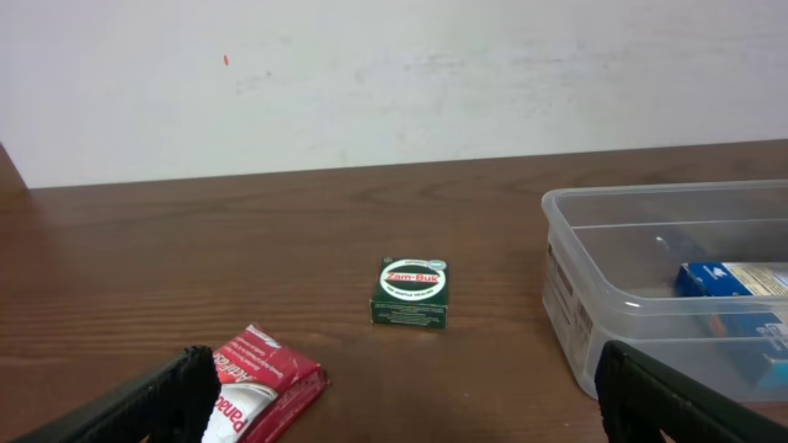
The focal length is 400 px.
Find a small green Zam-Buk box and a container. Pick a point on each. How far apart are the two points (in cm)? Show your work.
Small green Zam-Buk box: pixel (409, 302), depth: about 32.0 cm
Container: pixel (631, 231), depth: about 32.5 cm
Offset across the image: about 19.0 cm
Depth offset = 32.5 - 32.0 = 0.5 cm
Straight-line distance = sqrt(offset across the image^2 + depth offset^2) = sqrt(19.0^2 + 0.5^2) = 19.0 cm
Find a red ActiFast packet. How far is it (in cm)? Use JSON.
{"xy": [272, 379], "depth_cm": 24.9}
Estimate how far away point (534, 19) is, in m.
0.519
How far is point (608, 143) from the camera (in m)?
0.615
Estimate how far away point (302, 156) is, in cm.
60.7
